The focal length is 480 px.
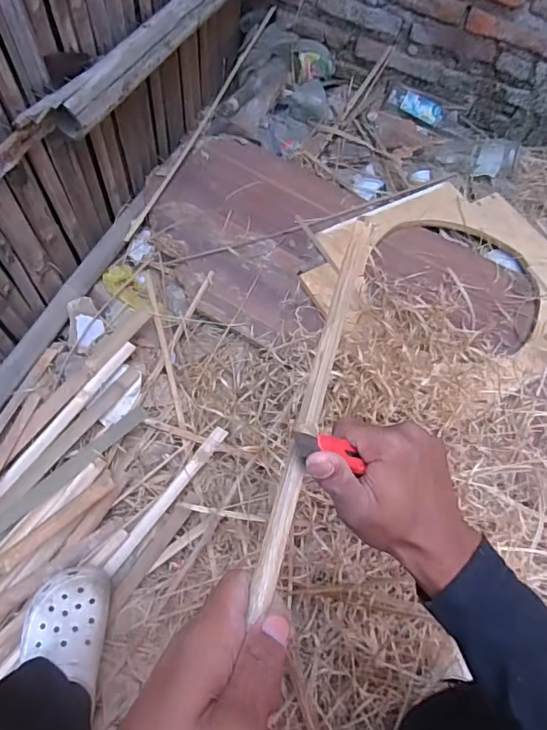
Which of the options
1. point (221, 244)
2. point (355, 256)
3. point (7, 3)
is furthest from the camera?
point (221, 244)

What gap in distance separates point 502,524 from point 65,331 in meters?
0.772

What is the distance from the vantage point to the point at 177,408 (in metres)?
0.814

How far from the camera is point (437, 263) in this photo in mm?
978

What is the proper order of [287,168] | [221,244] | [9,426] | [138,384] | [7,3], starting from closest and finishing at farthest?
[7,3], [9,426], [138,384], [221,244], [287,168]

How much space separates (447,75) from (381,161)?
25.2 centimetres

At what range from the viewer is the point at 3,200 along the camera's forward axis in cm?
69.6

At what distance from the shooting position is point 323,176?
1099mm

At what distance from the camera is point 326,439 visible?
0.321m

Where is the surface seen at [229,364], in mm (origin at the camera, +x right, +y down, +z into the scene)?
(-82, -1, 872)

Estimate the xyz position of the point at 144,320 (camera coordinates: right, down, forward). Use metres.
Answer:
(-0.232, -0.080, 0.848)

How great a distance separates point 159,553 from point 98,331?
1.360ft

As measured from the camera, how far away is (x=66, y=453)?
749 millimetres

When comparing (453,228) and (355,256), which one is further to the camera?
(453,228)

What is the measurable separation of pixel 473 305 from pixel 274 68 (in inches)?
28.85

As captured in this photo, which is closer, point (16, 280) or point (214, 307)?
point (16, 280)

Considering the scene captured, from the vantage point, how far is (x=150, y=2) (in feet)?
2.709

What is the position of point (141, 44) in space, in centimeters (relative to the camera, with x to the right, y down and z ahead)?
(-21.6, -52.1, 77.9)

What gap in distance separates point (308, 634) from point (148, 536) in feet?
0.880

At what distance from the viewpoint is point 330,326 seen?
1.131ft

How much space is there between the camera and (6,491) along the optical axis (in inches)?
27.55

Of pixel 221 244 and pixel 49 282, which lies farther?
pixel 221 244

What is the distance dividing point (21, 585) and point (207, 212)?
0.737m
